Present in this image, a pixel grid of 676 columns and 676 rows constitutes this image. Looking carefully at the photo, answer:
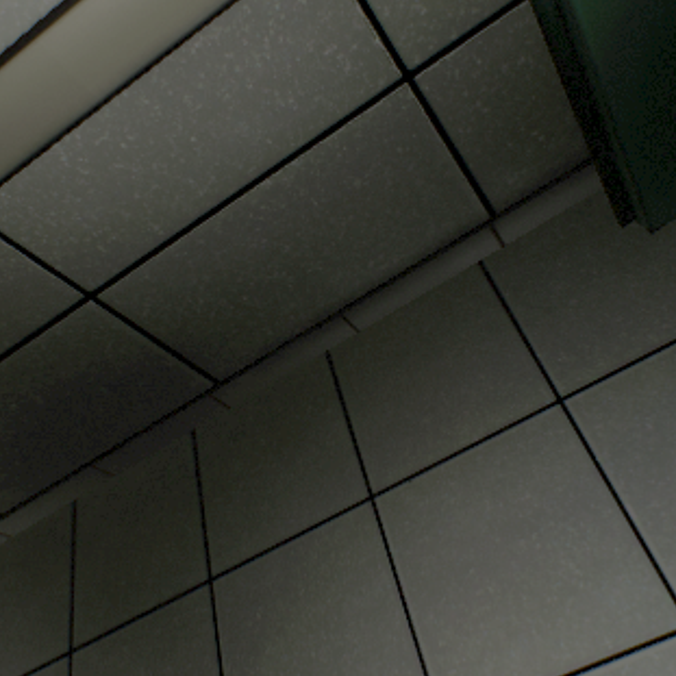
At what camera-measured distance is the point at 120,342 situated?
1832mm

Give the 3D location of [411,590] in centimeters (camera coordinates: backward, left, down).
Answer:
(-156, -16, 55)

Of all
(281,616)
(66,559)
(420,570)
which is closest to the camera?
(420,570)

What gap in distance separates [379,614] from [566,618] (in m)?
0.40

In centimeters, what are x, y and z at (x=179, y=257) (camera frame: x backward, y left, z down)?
(-167, 39, -20)

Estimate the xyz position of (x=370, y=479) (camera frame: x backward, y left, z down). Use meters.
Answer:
(-1.75, -0.08, 0.34)

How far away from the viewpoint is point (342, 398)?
192 centimetres

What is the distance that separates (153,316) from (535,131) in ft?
3.46

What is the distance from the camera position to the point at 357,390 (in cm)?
190

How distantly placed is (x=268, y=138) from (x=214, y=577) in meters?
1.13

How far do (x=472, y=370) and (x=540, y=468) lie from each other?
304 millimetres

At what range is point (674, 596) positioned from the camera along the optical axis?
1309mm

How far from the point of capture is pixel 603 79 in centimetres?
129

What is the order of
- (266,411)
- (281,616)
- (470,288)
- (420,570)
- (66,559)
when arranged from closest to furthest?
(420,570)
(281,616)
(470,288)
(266,411)
(66,559)

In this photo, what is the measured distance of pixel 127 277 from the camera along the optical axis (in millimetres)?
1673

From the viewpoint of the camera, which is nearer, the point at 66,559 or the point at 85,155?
the point at 85,155

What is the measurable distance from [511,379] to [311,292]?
563mm

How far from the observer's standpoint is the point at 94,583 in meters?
2.06

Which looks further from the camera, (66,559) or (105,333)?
(66,559)

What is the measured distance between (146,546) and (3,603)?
60 cm

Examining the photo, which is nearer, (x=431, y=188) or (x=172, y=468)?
(x=431, y=188)

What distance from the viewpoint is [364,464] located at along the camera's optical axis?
70.1 inches

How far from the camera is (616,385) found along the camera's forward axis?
1.55 meters
